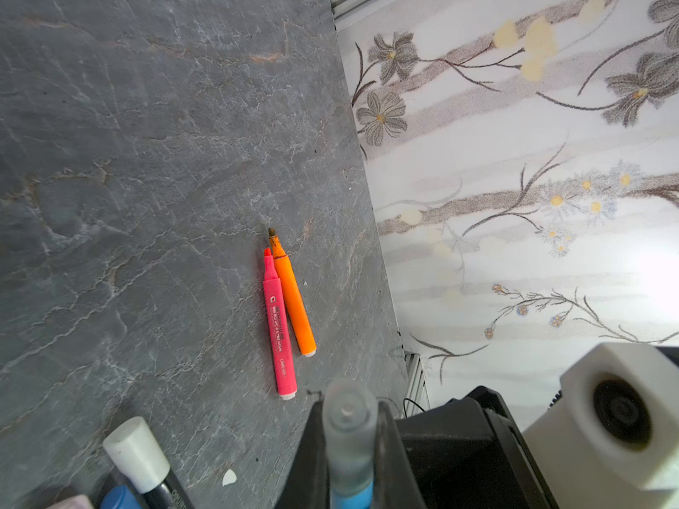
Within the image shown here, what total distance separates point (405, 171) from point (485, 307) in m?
0.32

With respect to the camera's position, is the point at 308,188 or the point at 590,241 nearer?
the point at 308,188

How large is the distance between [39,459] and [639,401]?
22.5cm

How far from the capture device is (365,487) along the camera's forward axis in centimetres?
6.2

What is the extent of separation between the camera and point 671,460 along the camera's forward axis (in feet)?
0.26

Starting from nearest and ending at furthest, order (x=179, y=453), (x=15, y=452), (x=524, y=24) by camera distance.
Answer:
1. (x=15, y=452)
2. (x=179, y=453)
3. (x=524, y=24)

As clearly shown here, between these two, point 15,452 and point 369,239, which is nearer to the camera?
point 15,452

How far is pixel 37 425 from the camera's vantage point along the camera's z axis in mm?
125

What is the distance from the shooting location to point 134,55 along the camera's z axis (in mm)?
180

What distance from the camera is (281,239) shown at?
284 millimetres

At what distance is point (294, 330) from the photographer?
275mm

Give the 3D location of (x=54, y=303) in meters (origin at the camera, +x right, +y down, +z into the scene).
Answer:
(-0.127, 0.021, 0.133)

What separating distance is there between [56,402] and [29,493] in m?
0.03

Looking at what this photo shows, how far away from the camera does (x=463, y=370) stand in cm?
65.7

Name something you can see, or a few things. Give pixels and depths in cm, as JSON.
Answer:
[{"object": "uncapped red marker", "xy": [279, 321], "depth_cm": 24.6}, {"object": "white cap", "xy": [138, 458], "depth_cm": 14.3}]

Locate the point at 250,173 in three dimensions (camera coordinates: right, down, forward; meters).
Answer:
(-0.078, -0.068, 0.257)

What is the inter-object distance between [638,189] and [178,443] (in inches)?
27.14

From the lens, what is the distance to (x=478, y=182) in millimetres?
545
